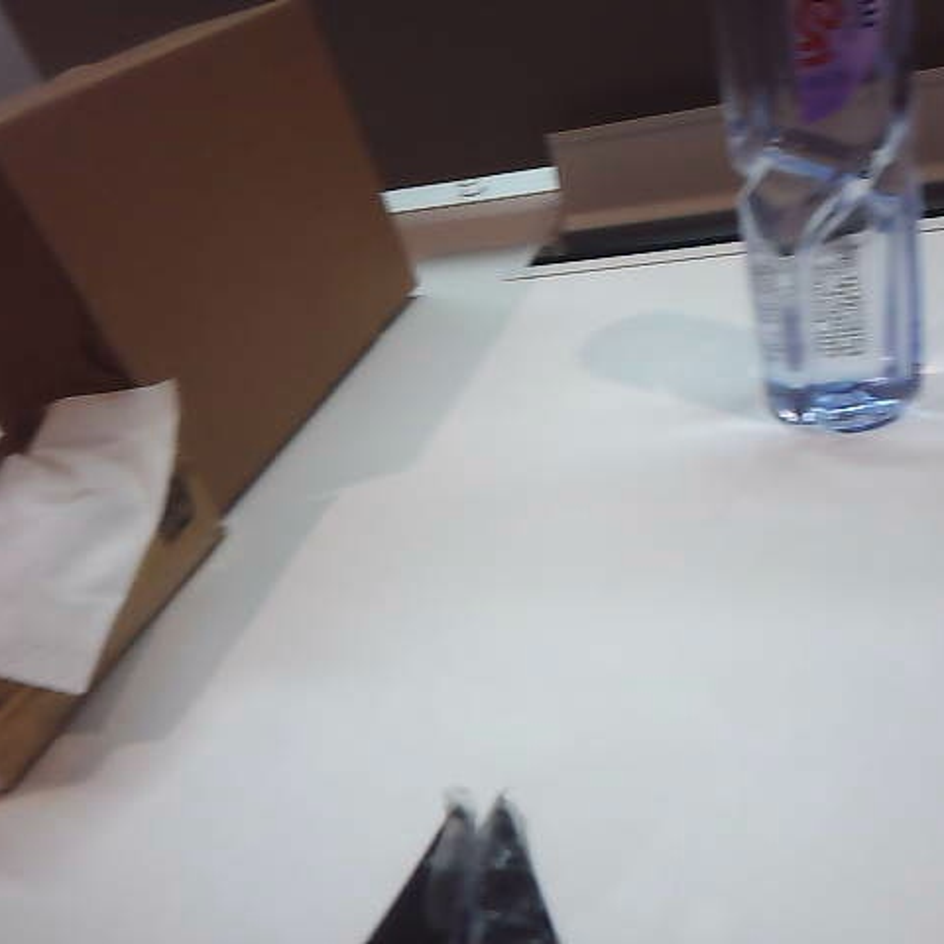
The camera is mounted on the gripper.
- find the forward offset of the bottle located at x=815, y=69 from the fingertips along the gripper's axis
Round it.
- 24 centimeters
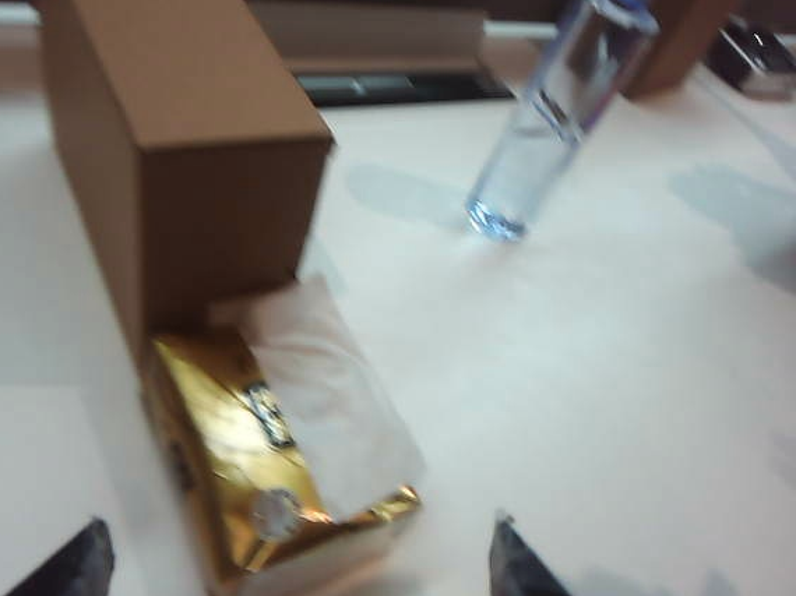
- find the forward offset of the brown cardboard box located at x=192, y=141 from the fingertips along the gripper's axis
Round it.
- 19 centimeters
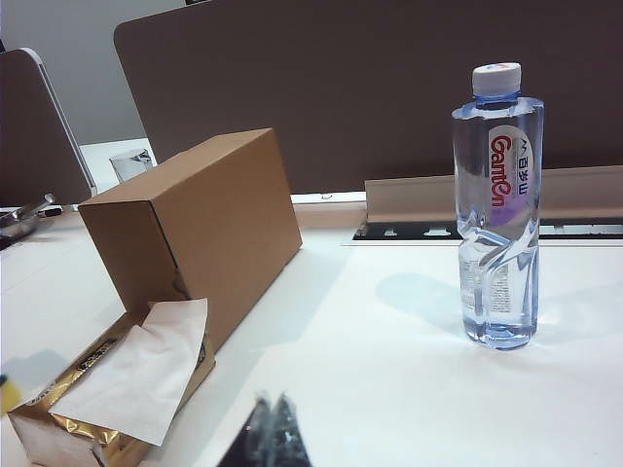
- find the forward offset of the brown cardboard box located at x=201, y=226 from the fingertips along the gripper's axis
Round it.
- 30 centimeters
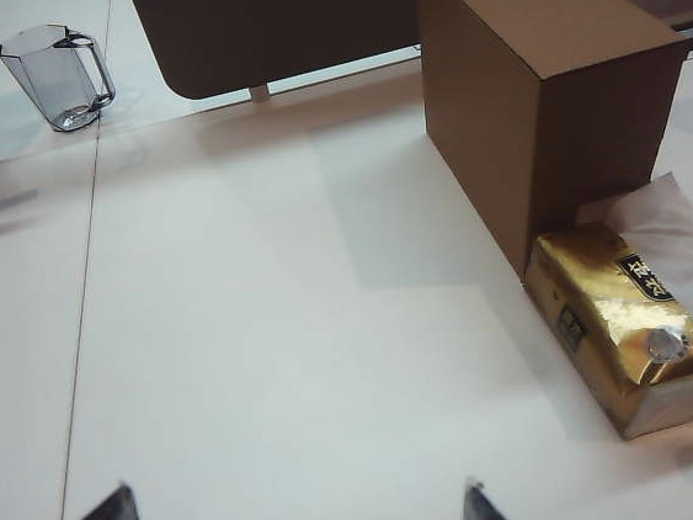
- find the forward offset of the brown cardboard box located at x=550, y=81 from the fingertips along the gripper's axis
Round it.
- 27 centimeters
